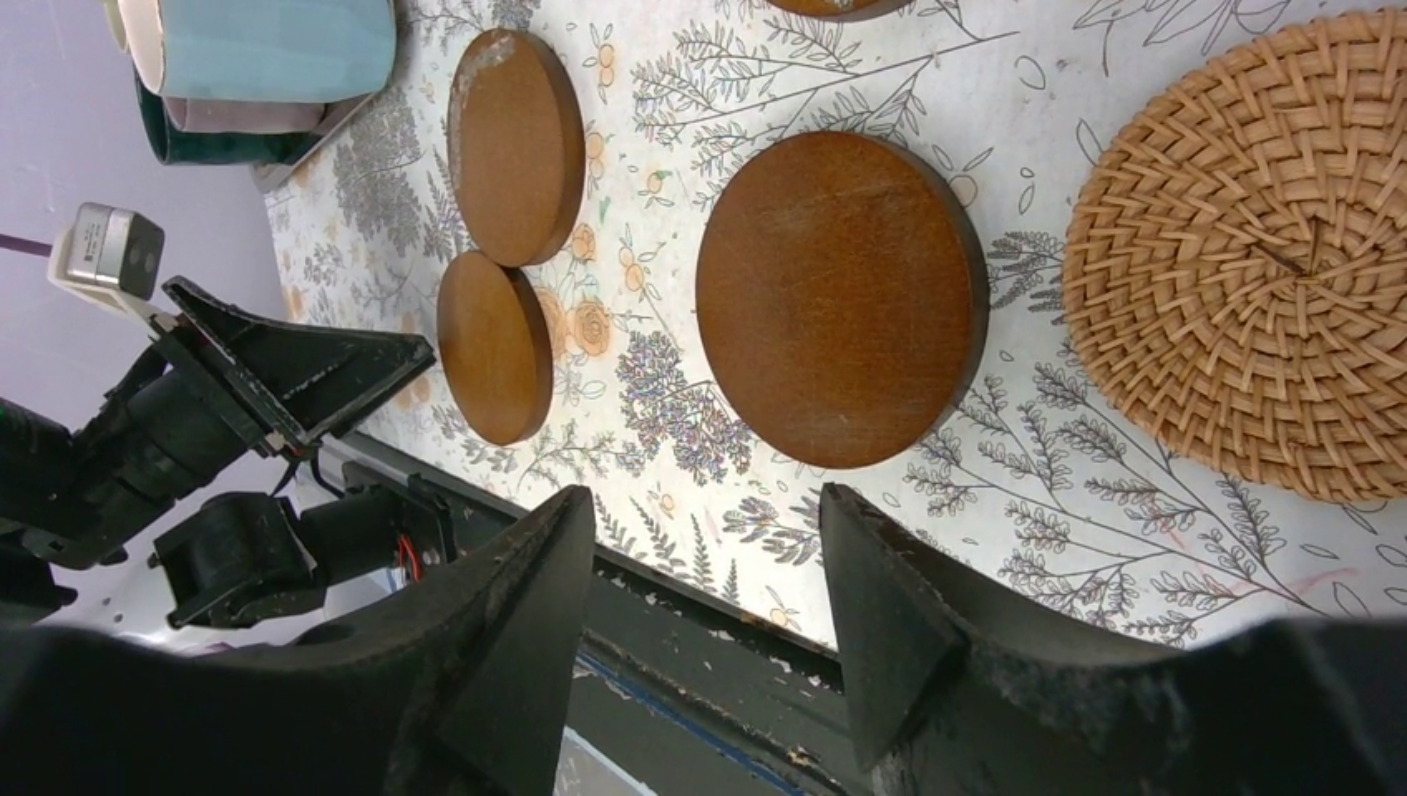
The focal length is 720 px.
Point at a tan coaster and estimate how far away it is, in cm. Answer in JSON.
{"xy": [842, 314], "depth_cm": 22.7}
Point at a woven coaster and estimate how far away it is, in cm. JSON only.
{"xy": [1238, 247], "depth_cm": 15.7}
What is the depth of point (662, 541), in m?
0.339
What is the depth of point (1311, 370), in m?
0.151
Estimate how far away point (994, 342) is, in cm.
20.6
